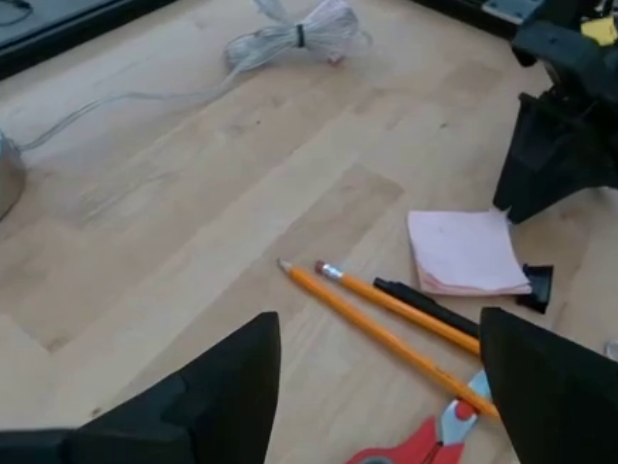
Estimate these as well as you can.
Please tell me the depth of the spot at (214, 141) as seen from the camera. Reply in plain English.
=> The depth is 38.7 cm.
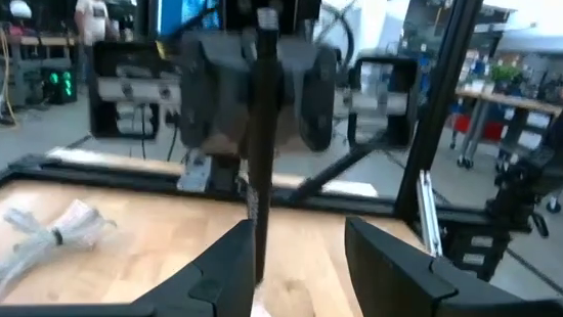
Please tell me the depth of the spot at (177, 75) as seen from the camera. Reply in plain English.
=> The depth is 18.1 cm.
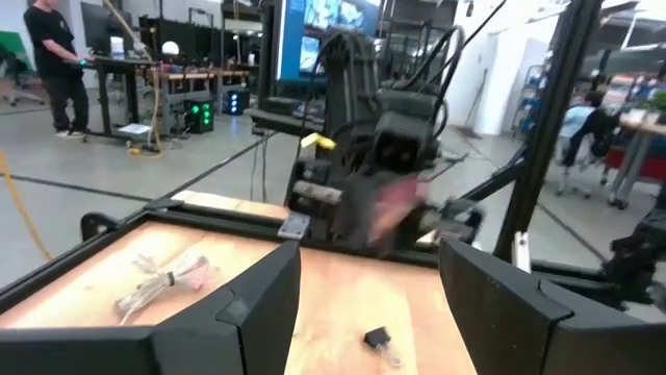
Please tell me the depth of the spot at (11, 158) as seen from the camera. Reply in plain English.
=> The depth is 318.3 cm.
